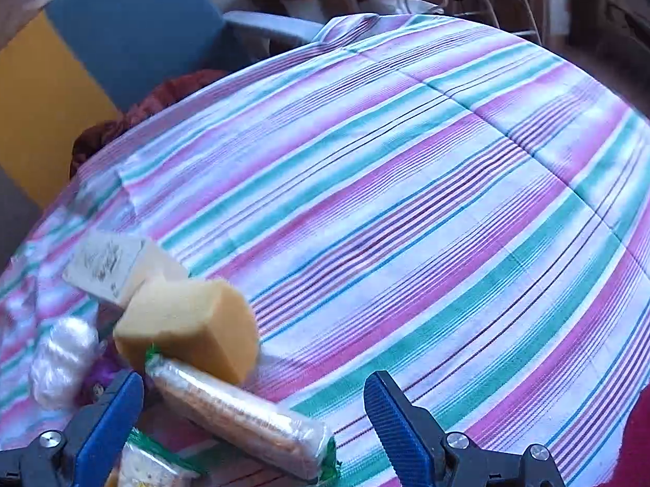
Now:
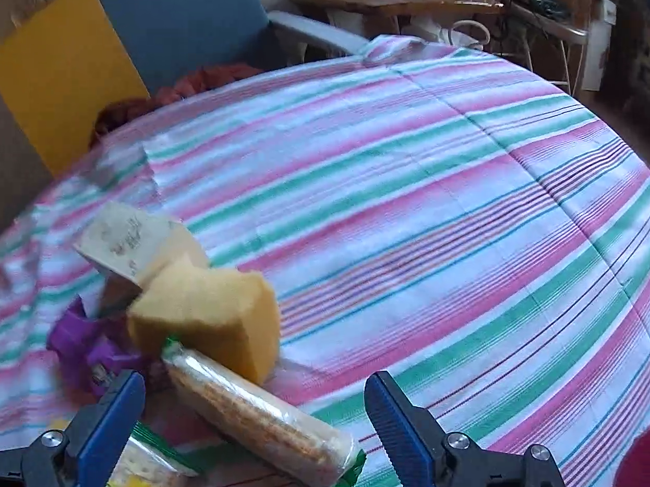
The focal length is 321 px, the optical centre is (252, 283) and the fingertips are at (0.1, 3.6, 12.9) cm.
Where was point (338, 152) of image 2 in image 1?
[300, 143]
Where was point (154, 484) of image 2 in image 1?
out of view
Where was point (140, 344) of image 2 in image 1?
[129, 360]
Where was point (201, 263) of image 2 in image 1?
[176, 276]
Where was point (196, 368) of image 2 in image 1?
[176, 376]
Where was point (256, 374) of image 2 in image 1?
[235, 374]
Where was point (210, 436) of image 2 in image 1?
[205, 438]
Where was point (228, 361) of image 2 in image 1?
[205, 365]
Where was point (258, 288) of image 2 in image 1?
[221, 294]
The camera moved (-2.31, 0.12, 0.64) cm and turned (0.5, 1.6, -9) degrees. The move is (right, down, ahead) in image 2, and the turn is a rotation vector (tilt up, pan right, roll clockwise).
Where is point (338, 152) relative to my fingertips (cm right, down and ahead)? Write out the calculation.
Match in image 1: (300, 143)
Lens distortion: too large to triangulate
Depth by eye ≈ 26.4 cm
Right of the camera ≈ 7.7 cm
Down from the camera ≈ -11.8 cm
From the fingertips = (right, down, depth) − fingertips = (7.7, -11.8, 26.4) − (0.1, 3.6, 12.9) = (7.6, -15.4, 13.5) cm
If I closed now, would that point be between the fingertips? no
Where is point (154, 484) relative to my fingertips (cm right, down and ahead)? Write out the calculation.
Match in image 1: out of view, so can't triangulate
Depth by eye ≈ 14.2 cm
Right of the camera ≈ -5.3 cm
Down from the camera ≈ 10.8 cm
From the fingertips = (right, down, depth) − fingertips = (-5.3, 10.8, 14.2) − (0.1, 3.6, 12.9) = (-5.4, 7.2, 1.3) cm
If I closed now, would that point be between the fingertips? no
